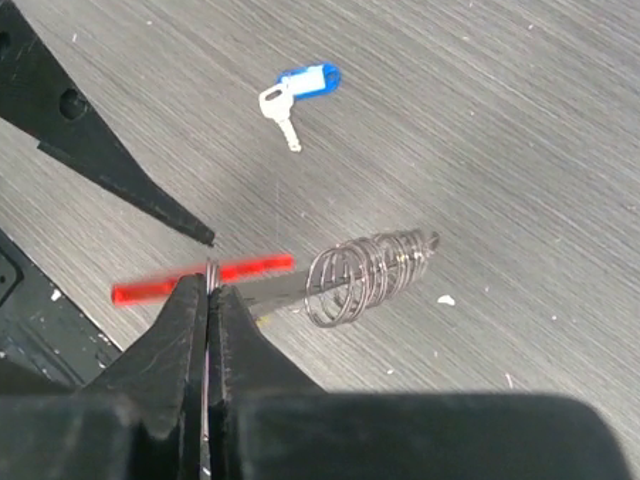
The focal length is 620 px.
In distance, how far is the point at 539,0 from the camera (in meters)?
0.445

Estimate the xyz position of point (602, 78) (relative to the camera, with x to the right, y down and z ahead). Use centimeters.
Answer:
(18.5, -10.8, 43.8)

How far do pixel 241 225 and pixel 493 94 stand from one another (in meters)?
0.200

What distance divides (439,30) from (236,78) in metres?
0.152

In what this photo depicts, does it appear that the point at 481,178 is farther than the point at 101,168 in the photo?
Yes

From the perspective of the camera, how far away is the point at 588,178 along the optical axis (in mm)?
436

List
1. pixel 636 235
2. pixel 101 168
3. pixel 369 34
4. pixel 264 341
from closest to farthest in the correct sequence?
1. pixel 264 341
2. pixel 101 168
3. pixel 636 235
4. pixel 369 34

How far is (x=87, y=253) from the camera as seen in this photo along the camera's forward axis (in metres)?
0.480

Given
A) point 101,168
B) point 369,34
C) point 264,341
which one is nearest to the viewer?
point 264,341

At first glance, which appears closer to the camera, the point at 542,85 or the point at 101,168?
the point at 101,168

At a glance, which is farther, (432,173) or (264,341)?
(432,173)

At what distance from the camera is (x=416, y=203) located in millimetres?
449

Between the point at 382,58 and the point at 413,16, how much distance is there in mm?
37

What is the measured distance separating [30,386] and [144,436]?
0.594 feet

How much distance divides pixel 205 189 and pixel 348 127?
4.66 inches

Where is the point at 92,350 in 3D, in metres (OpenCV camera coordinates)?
(-0.183, 0.089, 0.475)

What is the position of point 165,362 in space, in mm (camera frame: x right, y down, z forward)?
(-24, 19, 91)

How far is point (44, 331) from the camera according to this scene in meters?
0.480

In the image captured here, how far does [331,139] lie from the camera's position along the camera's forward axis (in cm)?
45.9

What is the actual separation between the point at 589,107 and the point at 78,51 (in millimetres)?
391

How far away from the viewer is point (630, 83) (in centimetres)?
43.5

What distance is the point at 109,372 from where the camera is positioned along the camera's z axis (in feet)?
0.290

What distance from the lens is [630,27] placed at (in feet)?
1.434
